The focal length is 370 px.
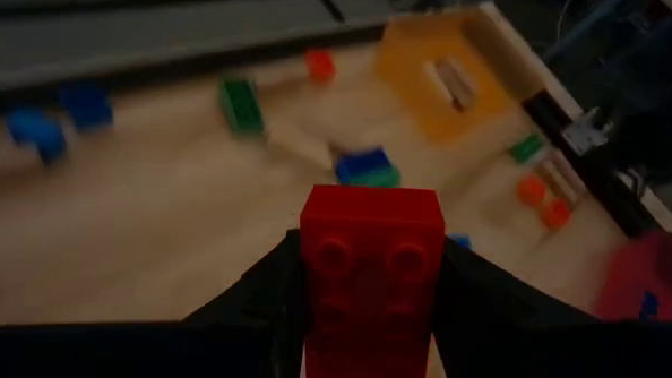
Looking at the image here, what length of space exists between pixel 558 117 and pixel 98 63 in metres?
0.715

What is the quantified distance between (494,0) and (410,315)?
3.331 meters

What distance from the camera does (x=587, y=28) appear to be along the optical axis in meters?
2.493

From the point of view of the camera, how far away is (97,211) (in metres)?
0.308

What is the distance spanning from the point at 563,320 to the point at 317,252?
0.156 feet

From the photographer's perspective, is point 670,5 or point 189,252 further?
point 670,5

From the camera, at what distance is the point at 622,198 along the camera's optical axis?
620mm

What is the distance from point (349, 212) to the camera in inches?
3.24

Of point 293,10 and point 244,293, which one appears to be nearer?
point 244,293

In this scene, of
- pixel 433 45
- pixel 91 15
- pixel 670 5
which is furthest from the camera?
pixel 670 5

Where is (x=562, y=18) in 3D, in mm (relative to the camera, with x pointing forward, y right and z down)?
(2808, 1756, -1319)

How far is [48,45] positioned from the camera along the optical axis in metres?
1.226

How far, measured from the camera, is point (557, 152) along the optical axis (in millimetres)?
617

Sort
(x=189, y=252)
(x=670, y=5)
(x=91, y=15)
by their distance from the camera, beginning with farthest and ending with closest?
(x=670, y=5) > (x=91, y=15) > (x=189, y=252)

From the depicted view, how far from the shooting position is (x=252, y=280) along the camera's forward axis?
7.3 centimetres

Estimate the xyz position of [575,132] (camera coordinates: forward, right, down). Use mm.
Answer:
(655, 430, -101)

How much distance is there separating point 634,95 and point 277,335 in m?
3.349

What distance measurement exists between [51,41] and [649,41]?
10.251 feet

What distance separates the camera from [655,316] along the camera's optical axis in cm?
54.0

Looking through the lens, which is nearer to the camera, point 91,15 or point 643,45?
point 91,15

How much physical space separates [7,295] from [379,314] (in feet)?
1.001

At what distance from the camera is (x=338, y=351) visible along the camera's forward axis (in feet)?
0.300

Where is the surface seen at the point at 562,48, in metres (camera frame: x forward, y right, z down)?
(2.604, 1.627, -1.010)
